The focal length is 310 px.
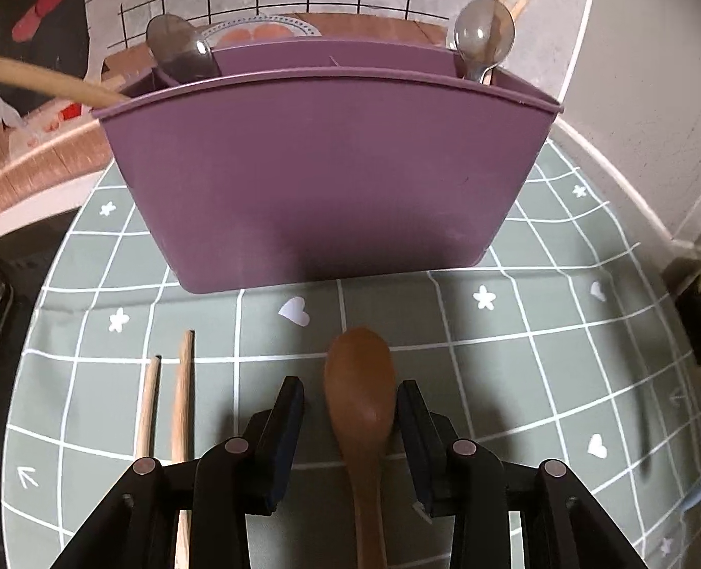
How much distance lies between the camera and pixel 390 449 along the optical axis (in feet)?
0.370

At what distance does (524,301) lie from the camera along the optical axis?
0.163 meters

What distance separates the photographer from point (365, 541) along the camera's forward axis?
85 mm

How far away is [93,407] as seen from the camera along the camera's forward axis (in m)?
0.107

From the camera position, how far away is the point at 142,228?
181 mm

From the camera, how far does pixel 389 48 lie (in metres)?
0.134

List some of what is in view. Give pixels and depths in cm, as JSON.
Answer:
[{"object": "purple utensil caddy", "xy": [327, 178], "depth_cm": 11.2}, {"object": "green checked mat", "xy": [500, 368], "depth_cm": 13.7}, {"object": "brown wooden spoon", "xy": [360, 382], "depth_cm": 11.1}]

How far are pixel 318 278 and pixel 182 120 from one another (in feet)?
0.325

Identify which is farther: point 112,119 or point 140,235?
point 140,235

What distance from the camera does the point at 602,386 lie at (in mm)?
130

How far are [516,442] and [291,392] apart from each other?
102mm

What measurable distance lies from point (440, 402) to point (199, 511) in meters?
0.105

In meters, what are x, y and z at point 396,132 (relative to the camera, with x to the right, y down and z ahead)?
(0.016, -0.053, 0.100)

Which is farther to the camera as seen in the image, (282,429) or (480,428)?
(480,428)

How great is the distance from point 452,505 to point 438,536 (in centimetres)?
5.1

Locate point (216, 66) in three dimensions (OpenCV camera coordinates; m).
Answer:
(-0.066, -0.111, 0.119)

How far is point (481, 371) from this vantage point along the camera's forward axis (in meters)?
0.136

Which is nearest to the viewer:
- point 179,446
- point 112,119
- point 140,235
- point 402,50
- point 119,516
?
point 119,516
